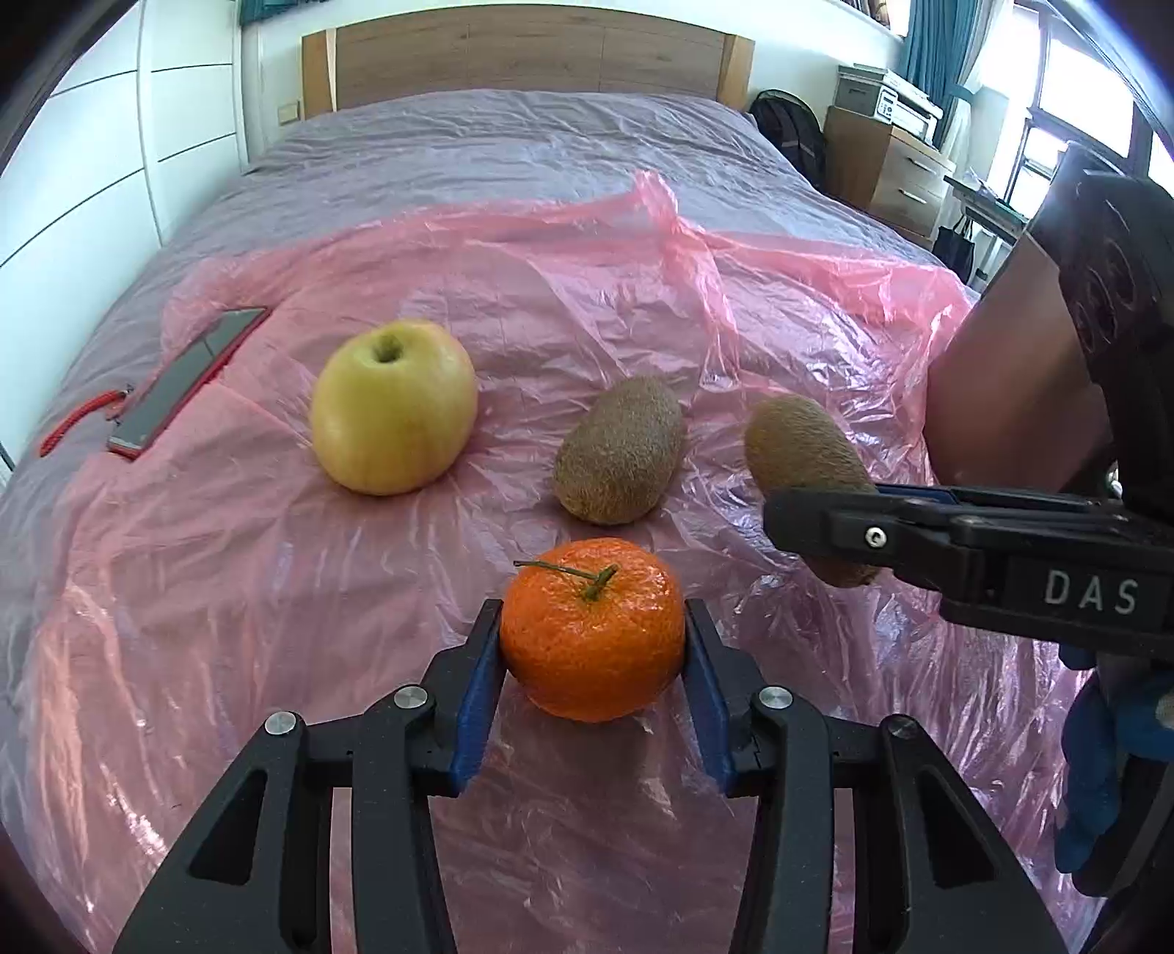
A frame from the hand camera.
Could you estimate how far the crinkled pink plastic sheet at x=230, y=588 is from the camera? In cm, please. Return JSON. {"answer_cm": 12.6}
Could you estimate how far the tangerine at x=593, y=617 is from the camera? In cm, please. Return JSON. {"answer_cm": 9.6}
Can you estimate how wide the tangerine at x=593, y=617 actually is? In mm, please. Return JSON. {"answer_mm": 43}
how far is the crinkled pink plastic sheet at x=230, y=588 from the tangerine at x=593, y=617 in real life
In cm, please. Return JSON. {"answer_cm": 13.8}
